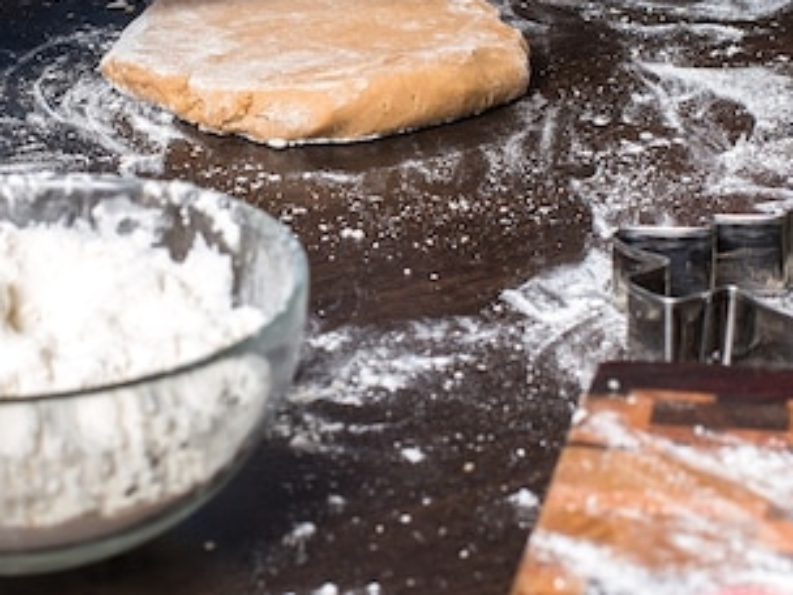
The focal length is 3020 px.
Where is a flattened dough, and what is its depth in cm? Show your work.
Pixel: (316, 53)
Edges: (108, 53), (525, 58)
Size in pixels = sqrt((525 - 108)^2 + (58 - 53)^2) = 417 px
Physical size: about 15.6 cm
Distance = focal length * physical size / size in pixels = 3020 * 15.6 / 417 = 113.0 cm
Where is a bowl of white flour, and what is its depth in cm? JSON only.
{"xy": [9, 358], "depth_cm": 83.0}
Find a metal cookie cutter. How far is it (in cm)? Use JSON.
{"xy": [768, 285], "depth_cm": 96.6}
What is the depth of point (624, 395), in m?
0.83
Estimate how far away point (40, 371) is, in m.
0.83
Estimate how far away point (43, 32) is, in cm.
122.6
